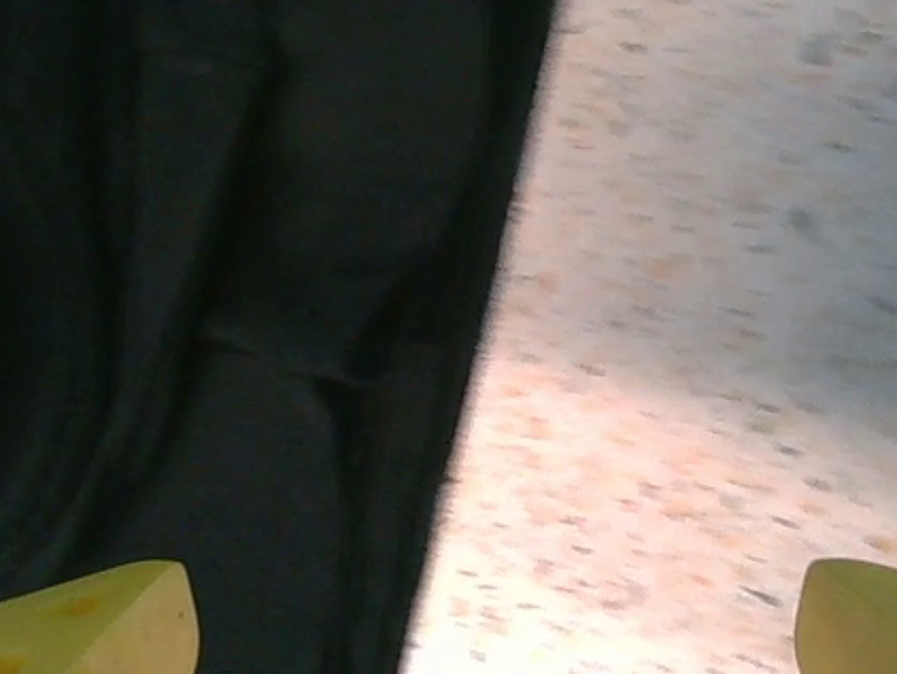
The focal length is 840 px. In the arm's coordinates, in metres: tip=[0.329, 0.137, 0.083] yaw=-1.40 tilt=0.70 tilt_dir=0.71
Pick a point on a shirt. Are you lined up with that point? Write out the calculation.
Shirt: pixel (120, 200)
Where the gripper would land, going straight down: (640, 520)
Error right in the image ≈ -0.104 m
Error up in the image ≈ 0.066 m
Image right, in the arm's axes = (cos(yaw), sin(yaw)) = (cos(-1.40), sin(-1.40)) = (0.170, -0.985)
Image up, in the arm's axes = (-sin(yaw), cos(yaw)) = (0.985, 0.170)
Move = error right * image right + error up * image up = -0.104 * (0.170, -0.985) + 0.066 * (0.985, 0.170) = (0.047, 0.114) m
Target = tip + move = (0.329, 0.137) + (0.047, 0.114) = (0.376, 0.251) m
Length of the move = sqrt(0.047^2 + 0.114^2) = 0.123 m
Lined up (within 0.02 m)? 0.123 >= 0.02, so no
